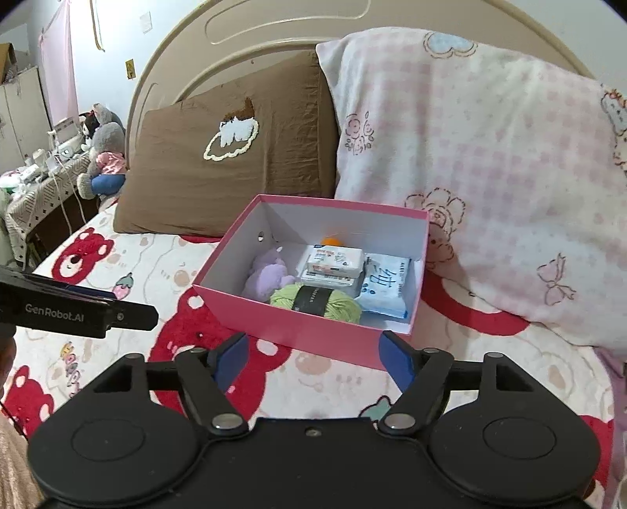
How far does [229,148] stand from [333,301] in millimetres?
364

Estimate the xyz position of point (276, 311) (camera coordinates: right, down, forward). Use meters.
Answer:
(-0.040, 0.046, 0.327)

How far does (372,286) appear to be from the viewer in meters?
0.41

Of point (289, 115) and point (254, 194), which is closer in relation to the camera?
point (289, 115)

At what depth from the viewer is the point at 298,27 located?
40.2 centimetres

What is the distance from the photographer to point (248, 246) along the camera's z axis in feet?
1.56

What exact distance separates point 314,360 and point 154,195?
21.21 inches

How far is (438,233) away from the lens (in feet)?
1.31

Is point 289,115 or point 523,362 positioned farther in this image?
point 289,115

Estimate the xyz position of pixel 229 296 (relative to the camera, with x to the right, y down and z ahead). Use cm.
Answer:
(-10.0, 3.1, 34.3)

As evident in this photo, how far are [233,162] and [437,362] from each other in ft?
1.71

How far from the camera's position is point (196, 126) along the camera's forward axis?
57.3cm

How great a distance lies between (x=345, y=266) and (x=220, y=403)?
35.7 cm

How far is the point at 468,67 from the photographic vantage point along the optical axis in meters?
0.27

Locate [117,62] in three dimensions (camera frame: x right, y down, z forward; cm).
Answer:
(-81.8, -87.6, 77.7)

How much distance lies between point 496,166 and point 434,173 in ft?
0.30

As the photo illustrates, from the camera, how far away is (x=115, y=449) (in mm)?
41

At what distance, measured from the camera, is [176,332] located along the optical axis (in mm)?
439

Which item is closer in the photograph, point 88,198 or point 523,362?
point 523,362

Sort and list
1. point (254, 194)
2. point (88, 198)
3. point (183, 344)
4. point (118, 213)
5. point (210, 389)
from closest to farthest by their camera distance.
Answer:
point (210, 389), point (183, 344), point (254, 194), point (118, 213), point (88, 198)

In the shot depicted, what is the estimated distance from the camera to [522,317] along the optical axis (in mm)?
349

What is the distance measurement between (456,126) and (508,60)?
0.455 feet

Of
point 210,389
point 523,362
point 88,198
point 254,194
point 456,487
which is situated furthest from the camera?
point 88,198
